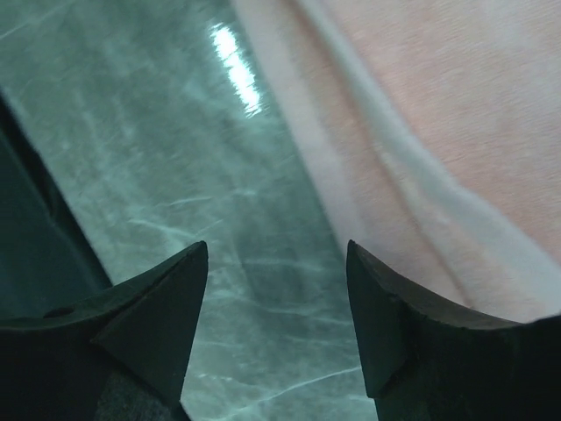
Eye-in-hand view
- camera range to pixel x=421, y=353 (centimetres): 6.5
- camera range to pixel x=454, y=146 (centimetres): 14.1
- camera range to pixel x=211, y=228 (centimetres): 17.6
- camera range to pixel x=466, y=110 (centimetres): 13.6
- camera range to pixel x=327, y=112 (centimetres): 14.6
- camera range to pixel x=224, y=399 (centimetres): 21.0
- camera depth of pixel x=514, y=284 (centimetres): 15.4
